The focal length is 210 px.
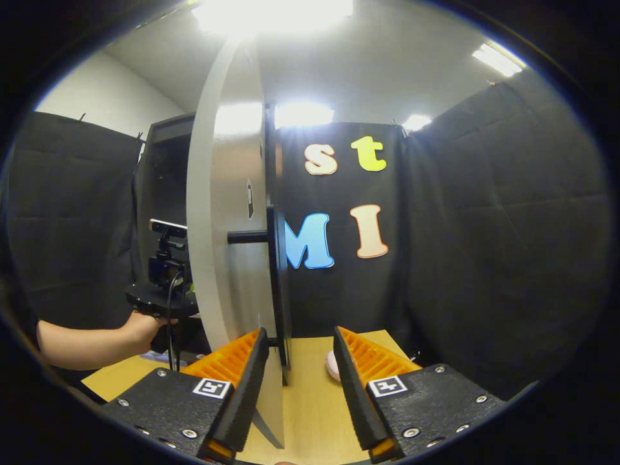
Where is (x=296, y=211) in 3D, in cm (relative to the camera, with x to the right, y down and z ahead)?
(-6.8, -12.3, 106.5)

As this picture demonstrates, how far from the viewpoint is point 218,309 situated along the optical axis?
0.356 feet

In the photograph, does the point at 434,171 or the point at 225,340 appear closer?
the point at 225,340

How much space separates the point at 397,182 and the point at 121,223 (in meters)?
1.630

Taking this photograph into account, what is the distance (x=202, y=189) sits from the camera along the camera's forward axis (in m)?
0.108

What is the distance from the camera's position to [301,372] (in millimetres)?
538

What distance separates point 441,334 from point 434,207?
0.725m

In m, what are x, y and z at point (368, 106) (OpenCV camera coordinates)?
(0.479, -1.134, 1.325)

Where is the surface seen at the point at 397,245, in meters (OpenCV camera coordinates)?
(0.473, 0.079, 1.049)

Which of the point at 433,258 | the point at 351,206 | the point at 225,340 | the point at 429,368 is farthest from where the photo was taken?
the point at 351,206

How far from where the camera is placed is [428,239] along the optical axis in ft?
3.110

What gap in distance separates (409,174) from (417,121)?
0.662m

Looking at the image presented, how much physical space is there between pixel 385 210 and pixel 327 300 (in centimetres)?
63.2

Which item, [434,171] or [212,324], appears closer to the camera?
[212,324]

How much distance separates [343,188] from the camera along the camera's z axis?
3.662 feet

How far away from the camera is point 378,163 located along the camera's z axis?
1.181 m

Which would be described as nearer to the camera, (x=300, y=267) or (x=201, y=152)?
(x=201, y=152)

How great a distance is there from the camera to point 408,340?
924 millimetres

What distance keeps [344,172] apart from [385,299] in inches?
33.02

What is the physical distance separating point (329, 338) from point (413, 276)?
572 mm

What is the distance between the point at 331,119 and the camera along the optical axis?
1340 mm

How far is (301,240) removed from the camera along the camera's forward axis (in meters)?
1.030

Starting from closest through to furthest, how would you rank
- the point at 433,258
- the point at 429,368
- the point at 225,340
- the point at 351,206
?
the point at 429,368
the point at 225,340
the point at 433,258
the point at 351,206
